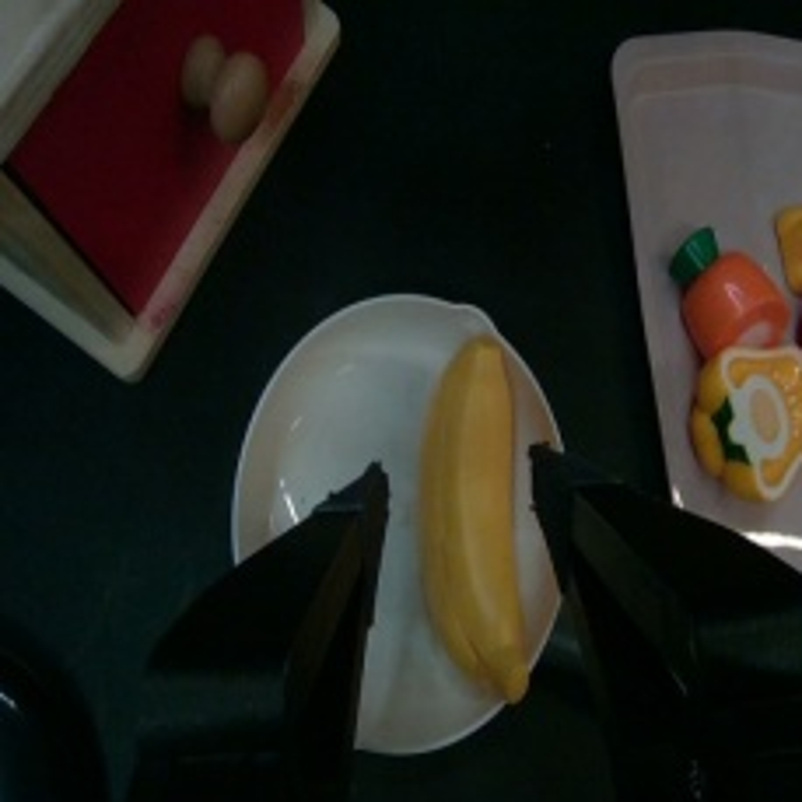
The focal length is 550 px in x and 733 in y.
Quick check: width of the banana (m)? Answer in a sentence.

The width across the banana works out to 0.033 m.

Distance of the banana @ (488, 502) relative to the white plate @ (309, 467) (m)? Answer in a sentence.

The segment joining the white plate and the banana has a length of 0.071 m.

